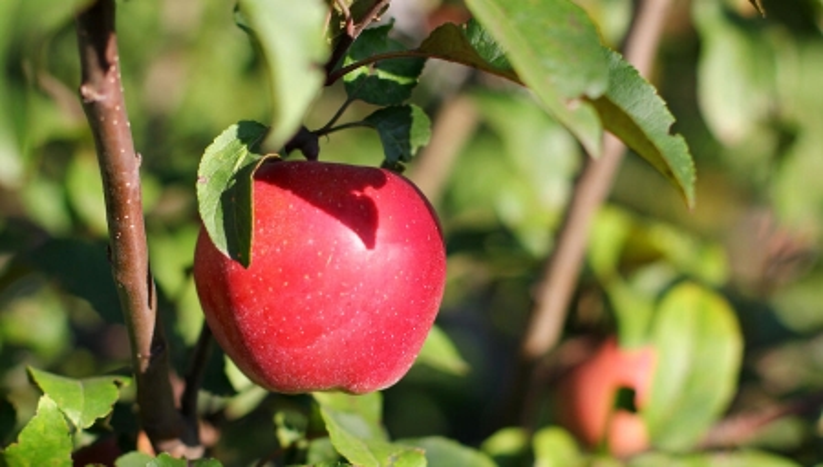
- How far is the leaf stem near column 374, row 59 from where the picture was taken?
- About 44.6 centimeters.
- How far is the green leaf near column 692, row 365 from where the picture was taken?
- About 71.3 centimeters.
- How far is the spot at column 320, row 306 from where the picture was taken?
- About 44.7 centimeters.
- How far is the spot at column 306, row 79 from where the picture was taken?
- About 34.6 centimeters.
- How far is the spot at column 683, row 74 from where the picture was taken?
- About 106.5 centimeters.
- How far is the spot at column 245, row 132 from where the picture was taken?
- About 44.4 centimeters.
